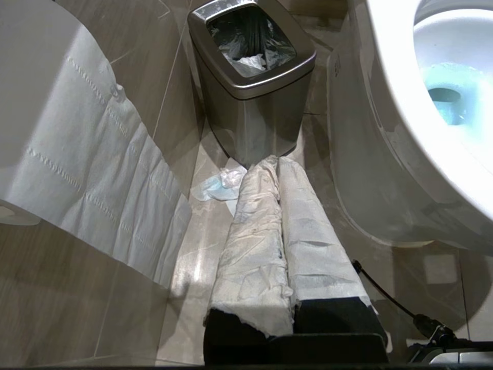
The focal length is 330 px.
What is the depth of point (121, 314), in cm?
49.3
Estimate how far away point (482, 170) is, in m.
0.345
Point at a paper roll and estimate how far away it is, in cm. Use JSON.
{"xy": [33, 140], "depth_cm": 15.3}
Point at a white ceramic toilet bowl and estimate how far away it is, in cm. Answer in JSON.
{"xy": [453, 176], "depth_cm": 34.3}
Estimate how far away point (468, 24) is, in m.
0.539
